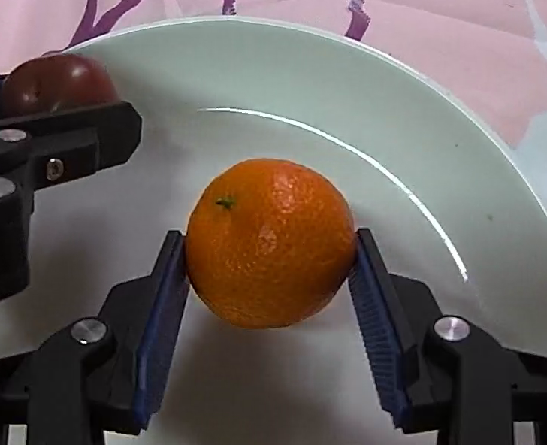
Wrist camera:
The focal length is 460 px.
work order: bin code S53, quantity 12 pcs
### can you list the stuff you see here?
an orange citrus fruit, a dark red round item, a pale dish, black gripper parts and a pink patterned cloth.

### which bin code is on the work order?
the bin code is S53.

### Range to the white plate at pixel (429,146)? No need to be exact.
around 14 centimeters

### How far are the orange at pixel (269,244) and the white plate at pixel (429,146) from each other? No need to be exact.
around 7 centimeters

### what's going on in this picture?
a black robot gripper has its two fingers around an orange citrus fruit over a pale round dish, with a dark red round item at the left edge.

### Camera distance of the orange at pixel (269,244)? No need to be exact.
around 10 centimeters

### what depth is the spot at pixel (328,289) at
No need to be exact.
around 11 centimeters

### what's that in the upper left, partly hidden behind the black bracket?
a shiny dark red round fruit

